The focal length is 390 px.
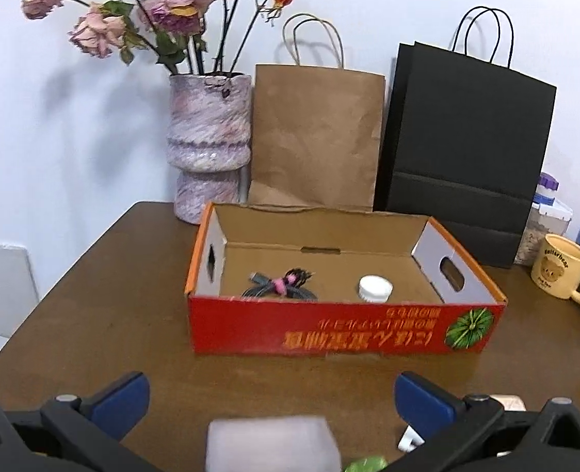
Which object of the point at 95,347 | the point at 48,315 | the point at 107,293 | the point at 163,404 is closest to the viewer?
the point at 163,404

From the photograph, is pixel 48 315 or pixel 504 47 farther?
pixel 504 47

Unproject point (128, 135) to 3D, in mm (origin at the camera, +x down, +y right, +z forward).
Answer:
(-199, -304, 672)

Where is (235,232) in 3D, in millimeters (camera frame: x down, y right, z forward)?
(-5, -77, 547)

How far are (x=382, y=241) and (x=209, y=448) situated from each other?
0.423 meters

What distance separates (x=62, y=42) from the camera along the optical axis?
0.590 meters

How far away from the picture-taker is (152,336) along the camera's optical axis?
1.215 ft

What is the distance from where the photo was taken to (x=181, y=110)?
530 millimetres

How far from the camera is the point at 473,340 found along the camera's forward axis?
38.2 cm

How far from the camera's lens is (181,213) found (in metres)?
0.621

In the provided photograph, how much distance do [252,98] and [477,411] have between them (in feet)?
1.950

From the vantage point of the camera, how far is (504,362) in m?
0.382

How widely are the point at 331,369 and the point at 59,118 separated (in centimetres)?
69.8

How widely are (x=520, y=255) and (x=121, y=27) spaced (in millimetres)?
729

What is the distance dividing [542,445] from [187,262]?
48.9 centimetres

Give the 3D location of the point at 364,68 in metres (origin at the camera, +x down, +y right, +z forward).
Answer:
(-0.285, 0.127, 0.604)

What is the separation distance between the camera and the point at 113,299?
41.8 centimetres

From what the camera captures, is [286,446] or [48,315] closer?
[286,446]

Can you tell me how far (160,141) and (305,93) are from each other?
28.4 centimetres

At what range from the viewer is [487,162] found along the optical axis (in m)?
0.542

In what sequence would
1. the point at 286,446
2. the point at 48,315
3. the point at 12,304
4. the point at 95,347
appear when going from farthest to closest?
the point at 12,304 → the point at 48,315 → the point at 95,347 → the point at 286,446

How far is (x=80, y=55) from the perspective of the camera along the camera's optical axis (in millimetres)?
604

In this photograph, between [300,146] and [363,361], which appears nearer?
[363,361]
